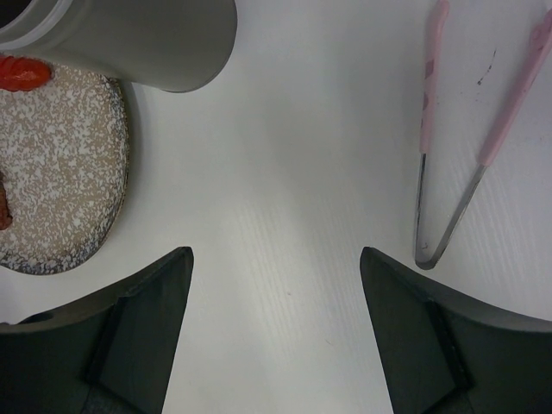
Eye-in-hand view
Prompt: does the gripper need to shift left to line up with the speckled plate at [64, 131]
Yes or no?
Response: yes

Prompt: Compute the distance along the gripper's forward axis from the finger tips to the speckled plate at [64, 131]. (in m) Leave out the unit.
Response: 0.183

